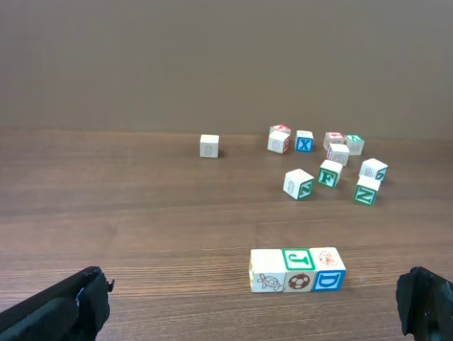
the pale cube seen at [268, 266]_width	3.6 cm
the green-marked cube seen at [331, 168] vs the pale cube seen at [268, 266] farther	The green-marked cube
